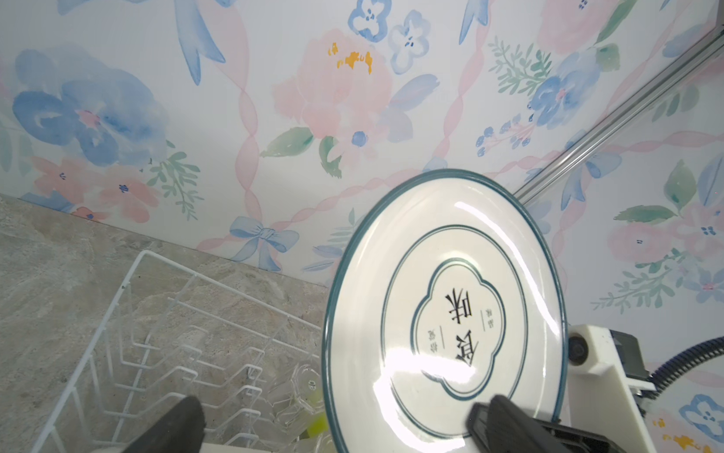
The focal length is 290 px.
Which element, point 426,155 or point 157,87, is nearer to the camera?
point 157,87

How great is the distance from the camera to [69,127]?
0.354 m

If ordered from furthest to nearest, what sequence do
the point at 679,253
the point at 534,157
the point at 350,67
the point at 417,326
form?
the point at 534,157 > the point at 679,253 > the point at 350,67 > the point at 417,326

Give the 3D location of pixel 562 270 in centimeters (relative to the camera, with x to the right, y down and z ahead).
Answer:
(46.2, 9.8, 70.2)

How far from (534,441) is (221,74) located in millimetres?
456

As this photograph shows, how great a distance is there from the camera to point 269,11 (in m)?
0.367

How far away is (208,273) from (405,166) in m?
0.424

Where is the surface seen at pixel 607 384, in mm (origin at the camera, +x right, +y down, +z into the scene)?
(166, 101, 202)

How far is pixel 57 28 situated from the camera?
302mm

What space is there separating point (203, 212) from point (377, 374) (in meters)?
0.467

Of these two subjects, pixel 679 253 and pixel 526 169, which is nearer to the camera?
pixel 679 253

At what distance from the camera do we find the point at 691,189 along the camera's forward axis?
613mm

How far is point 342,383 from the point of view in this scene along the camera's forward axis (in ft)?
0.442

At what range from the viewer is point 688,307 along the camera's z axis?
55.9 cm

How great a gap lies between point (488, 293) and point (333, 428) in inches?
4.86

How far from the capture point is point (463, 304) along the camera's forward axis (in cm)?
18.2

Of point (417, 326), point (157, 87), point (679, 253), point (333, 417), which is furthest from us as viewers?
point (679, 253)

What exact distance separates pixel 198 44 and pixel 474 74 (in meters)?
0.432

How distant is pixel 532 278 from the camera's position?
204 mm

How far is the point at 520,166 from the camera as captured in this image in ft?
2.443

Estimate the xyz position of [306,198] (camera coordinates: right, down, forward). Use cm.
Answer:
(-11.0, -4.8, 57.1)

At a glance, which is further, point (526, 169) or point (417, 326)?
point (526, 169)

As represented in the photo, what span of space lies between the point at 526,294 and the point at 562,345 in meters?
0.047
